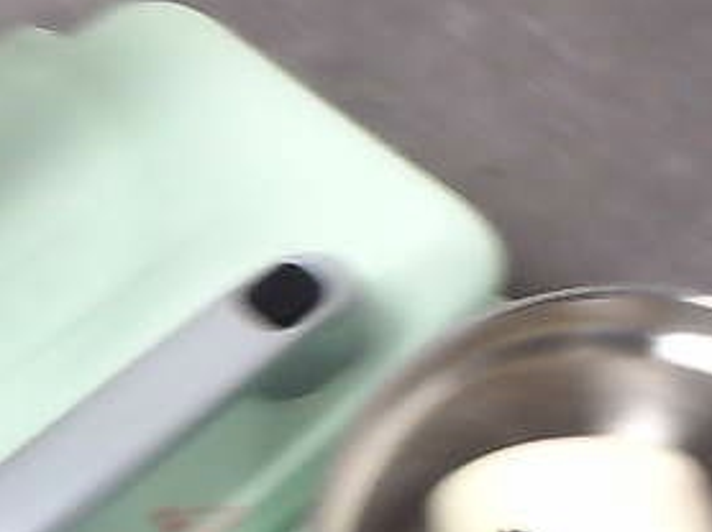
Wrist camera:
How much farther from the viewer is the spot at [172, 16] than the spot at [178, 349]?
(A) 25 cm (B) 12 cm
(B) 12 cm
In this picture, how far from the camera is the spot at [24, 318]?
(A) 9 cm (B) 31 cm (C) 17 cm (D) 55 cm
(B) 31 cm
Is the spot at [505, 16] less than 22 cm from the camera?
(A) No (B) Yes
(A) No
